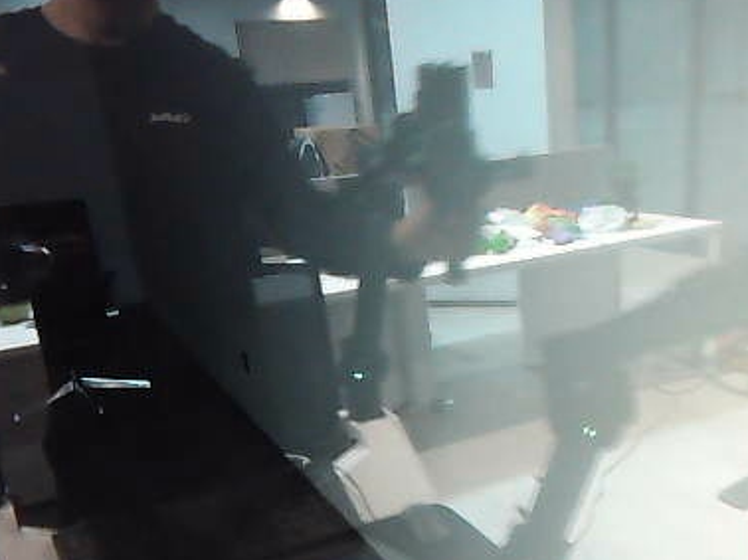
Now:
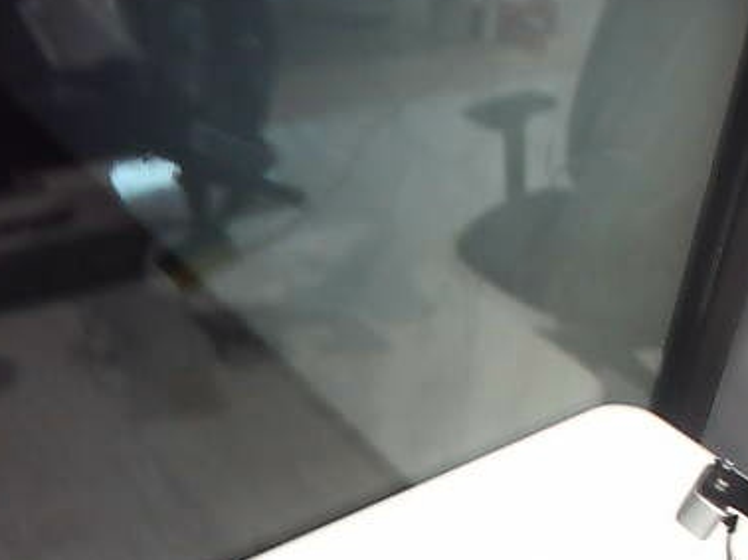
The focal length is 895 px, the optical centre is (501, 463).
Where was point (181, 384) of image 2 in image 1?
out of view
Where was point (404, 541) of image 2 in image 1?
out of view
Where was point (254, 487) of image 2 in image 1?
out of view
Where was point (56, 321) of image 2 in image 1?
out of view
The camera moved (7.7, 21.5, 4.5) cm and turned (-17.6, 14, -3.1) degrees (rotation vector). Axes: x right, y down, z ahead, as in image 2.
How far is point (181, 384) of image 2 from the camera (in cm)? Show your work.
Same point in image 1: out of view, so can't triangulate
Estimated depth ≈ 59.2 cm
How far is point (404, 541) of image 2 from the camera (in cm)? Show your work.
Same point in image 1: out of view, so can't triangulate
Estimated depth ≈ 74.5 cm
